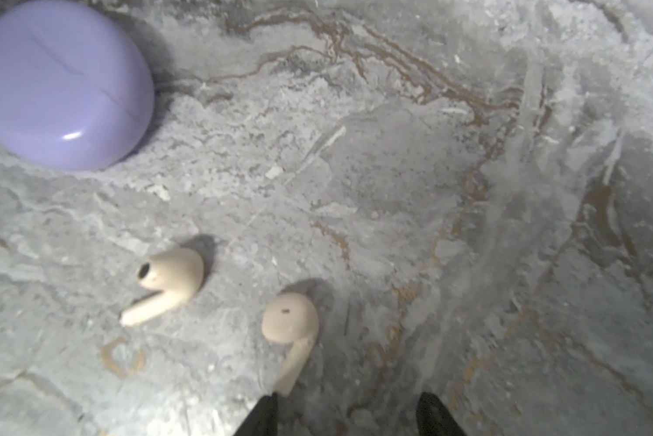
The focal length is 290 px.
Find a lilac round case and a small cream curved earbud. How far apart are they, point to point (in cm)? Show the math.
Lilac round case: pixel (61, 84), depth ≈ 8.8 cm
Small cream curved earbud: pixel (172, 271), depth ≈ 9.0 cm
Offset across the image ≈ 6.2 cm
Depth offset = 9.0 - 8.8 = 0.2 cm
Total distance = sqrt(offset across the image^2 + depth offset^2) = sqrt(6.2^2 + 0.2^2) = 6.2 cm
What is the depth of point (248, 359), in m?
0.101
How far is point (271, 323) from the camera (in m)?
0.094
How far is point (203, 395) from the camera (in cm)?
9.9
